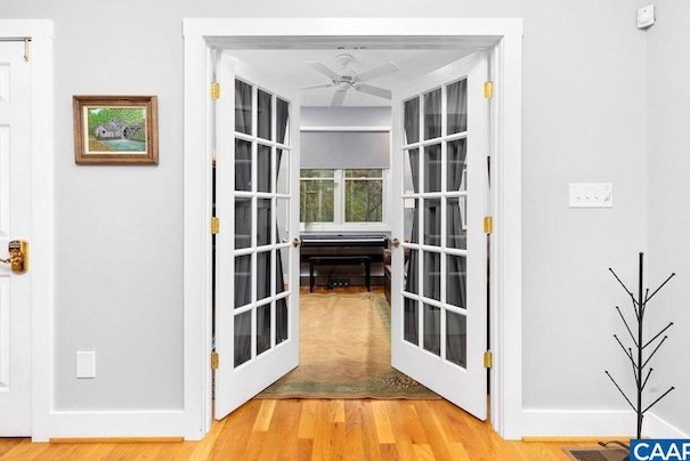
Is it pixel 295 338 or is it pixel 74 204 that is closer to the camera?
pixel 74 204

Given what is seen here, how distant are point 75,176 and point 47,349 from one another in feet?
2.68

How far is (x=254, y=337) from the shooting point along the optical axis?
2.56 meters

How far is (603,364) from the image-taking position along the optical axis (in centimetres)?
215

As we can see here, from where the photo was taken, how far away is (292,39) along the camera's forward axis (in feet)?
7.01

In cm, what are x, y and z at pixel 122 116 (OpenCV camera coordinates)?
(-103, -52, 210)

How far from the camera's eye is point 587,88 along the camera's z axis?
2.13 metres

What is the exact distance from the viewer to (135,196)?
2115mm

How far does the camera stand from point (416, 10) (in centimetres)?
211

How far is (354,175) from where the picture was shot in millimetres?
6846

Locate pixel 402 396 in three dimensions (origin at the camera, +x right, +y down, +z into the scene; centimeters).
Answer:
(33, 96, 260)

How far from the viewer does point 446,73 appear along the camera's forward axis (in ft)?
8.25

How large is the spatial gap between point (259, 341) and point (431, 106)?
66.9 inches

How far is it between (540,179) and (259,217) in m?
1.51

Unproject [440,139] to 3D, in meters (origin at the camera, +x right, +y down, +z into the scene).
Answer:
(0.55, -0.52, 2.58)

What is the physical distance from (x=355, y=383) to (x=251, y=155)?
4.98 ft

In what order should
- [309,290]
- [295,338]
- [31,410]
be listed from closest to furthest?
[31,410] < [295,338] < [309,290]

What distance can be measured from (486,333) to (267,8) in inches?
74.3

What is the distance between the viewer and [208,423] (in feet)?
7.09

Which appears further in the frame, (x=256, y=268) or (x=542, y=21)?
(x=256, y=268)

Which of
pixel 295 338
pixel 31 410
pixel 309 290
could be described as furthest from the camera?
pixel 309 290

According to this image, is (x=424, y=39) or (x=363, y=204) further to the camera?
(x=363, y=204)

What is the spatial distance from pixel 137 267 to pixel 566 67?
87.1 inches
